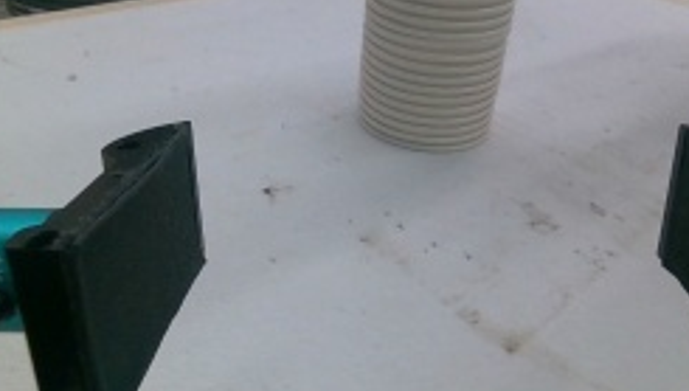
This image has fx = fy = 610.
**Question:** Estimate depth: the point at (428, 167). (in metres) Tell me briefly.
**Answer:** The point at (428, 167) sits 0.290 m from the camera.

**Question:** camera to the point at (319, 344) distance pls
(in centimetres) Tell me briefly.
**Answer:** The z-distance from the camera to the point at (319, 344) is 20.0 cm.

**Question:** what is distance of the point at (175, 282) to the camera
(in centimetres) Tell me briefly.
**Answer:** The point at (175, 282) appears at a camera distance of 8.7 cm.

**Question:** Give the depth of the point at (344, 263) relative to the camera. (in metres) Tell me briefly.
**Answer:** The point at (344, 263) appears at a camera distance of 0.232 m.

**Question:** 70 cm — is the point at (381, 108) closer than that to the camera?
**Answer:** yes

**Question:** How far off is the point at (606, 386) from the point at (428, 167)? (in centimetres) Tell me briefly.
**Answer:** As the crow flies, the point at (428, 167) to the point at (606, 386) is 12.9 cm.

